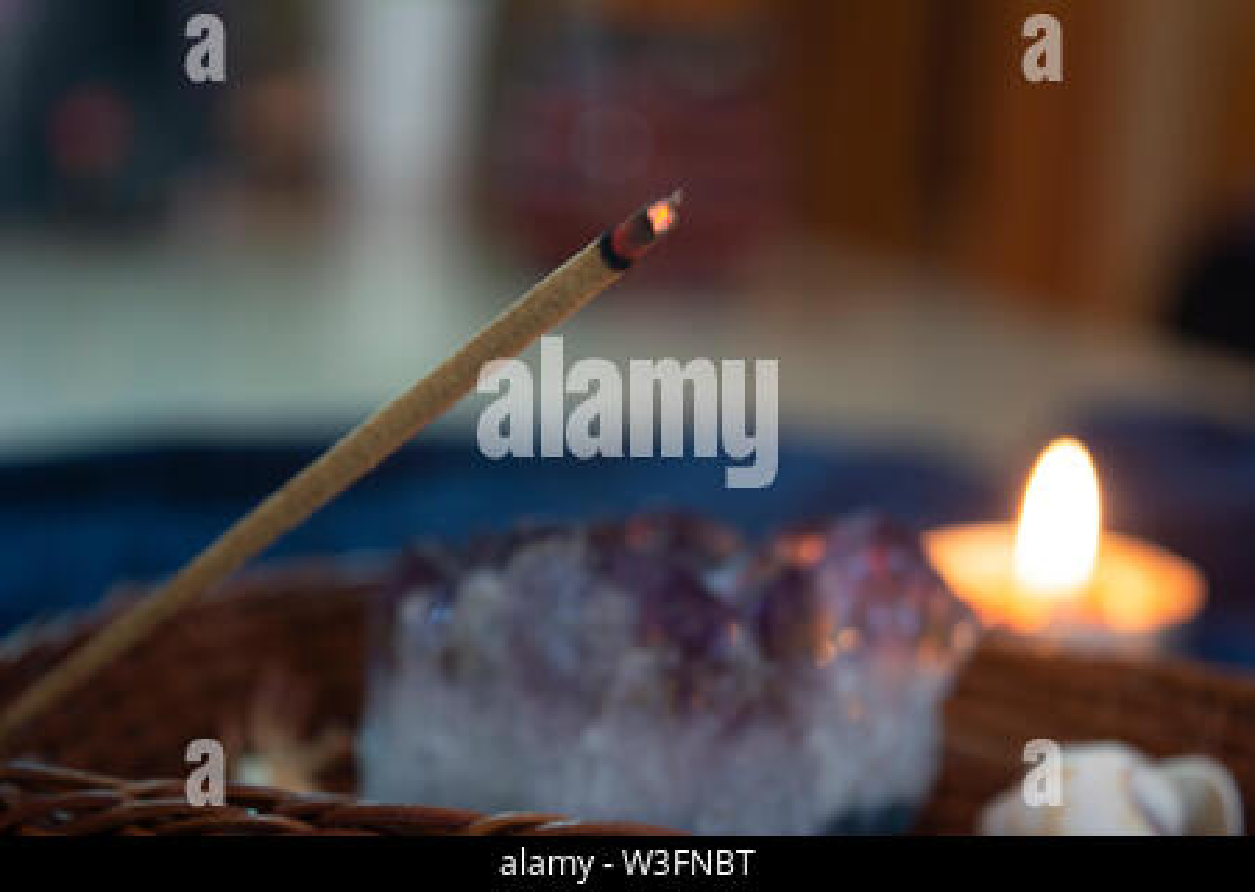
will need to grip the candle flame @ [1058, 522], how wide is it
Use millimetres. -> 11 mm
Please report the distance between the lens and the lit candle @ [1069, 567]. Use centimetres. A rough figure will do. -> 35 cm
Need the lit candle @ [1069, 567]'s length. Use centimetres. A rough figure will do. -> 4 cm
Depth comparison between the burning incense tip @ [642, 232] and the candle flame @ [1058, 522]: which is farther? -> The candle flame
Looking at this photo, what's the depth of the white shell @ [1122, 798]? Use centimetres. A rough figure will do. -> 27 cm
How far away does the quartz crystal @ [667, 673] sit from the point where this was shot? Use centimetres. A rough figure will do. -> 27 cm
